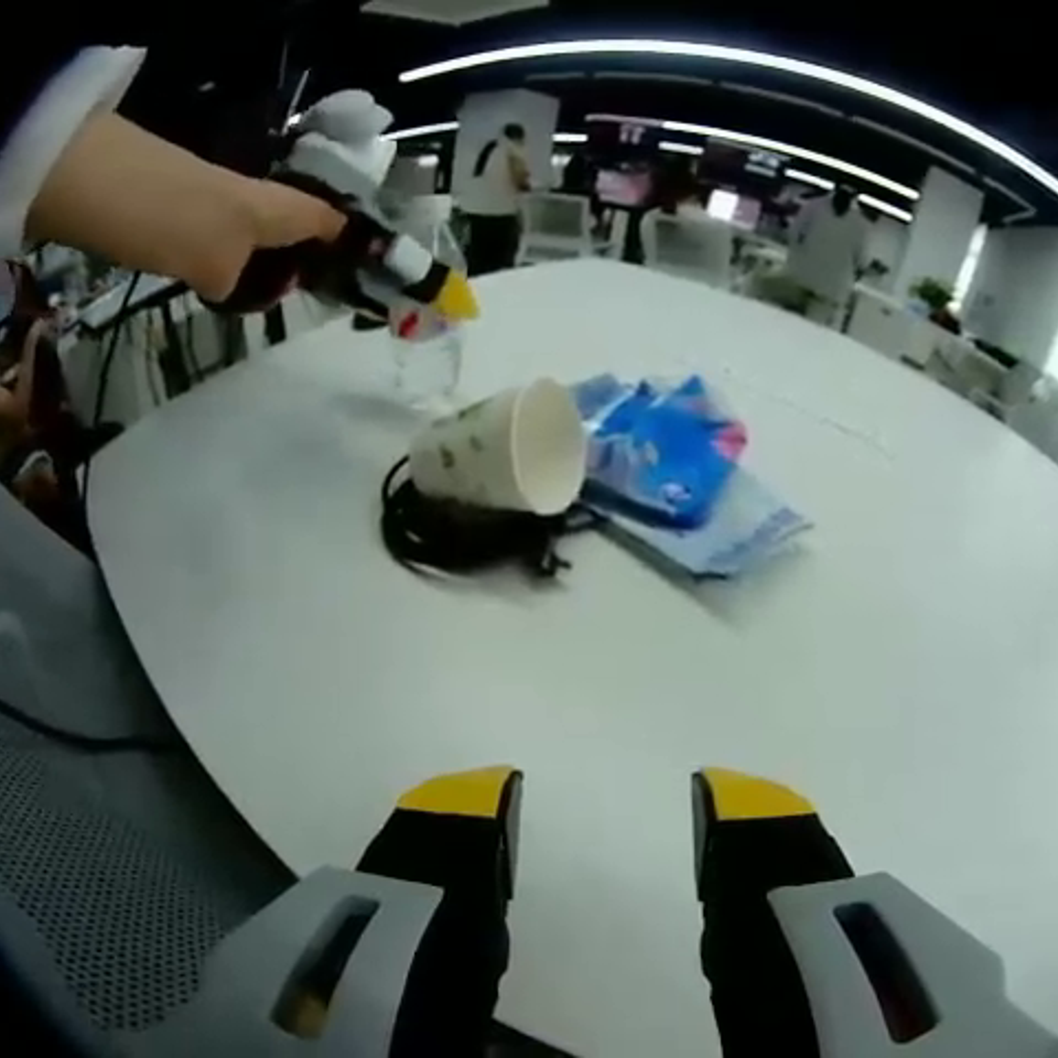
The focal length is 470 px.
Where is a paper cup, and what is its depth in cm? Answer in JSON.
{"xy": [512, 452], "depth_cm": 21.0}
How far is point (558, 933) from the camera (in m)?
0.13
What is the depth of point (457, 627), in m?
0.22
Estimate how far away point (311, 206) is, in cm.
15.7
